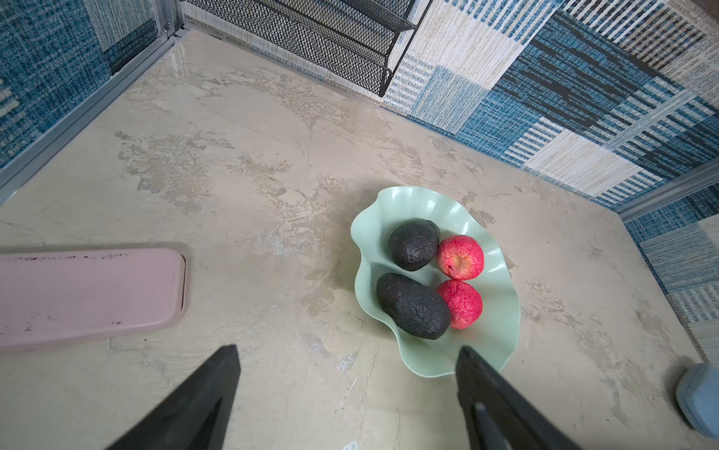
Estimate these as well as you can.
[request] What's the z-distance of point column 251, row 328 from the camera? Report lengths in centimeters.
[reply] 26.0 cm.
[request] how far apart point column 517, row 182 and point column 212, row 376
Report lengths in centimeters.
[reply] 69.1 cm.
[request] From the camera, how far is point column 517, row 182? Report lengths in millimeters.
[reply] 592 mm.
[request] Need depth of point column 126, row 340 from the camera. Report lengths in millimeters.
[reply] 222 mm.
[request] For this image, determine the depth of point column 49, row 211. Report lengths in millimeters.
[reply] 250 mm.
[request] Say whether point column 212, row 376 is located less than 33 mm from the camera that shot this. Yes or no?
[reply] No.
